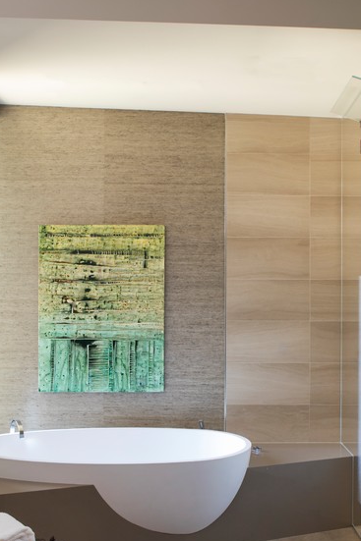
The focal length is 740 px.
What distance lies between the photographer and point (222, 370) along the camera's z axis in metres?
4.81

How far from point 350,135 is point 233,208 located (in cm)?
102

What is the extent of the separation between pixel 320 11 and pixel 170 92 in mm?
1329

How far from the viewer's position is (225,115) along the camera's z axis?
16.1 feet

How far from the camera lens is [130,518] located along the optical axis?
11.9 feet

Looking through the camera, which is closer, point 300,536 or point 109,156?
point 300,536

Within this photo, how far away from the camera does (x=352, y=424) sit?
409 centimetres

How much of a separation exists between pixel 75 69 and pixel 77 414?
84.2 inches

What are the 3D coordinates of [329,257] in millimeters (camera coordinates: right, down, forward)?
(982, -84, 4872)

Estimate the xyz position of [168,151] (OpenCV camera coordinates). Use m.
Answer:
(-0.07, -0.77, 4.90)

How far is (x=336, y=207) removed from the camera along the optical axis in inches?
193

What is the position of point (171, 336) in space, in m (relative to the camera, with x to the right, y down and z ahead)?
(-0.06, 0.43, 4.83)

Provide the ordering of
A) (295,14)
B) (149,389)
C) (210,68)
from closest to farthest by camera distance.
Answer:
1. (295,14)
2. (210,68)
3. (149,389)

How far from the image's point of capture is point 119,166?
490 centimetres

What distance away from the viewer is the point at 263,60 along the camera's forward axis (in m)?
3.84

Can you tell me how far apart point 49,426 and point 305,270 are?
1947mm

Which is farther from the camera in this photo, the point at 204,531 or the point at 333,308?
the point at 333,308

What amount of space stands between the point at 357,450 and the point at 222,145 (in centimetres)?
213

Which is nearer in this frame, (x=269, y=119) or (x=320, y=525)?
(x=320, y=525)

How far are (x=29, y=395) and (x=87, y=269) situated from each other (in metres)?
0.89

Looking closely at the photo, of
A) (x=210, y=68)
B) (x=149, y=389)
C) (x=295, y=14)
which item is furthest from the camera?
(x=149, y=389)

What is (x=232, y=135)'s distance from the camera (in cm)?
490

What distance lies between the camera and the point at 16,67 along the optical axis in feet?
13.5
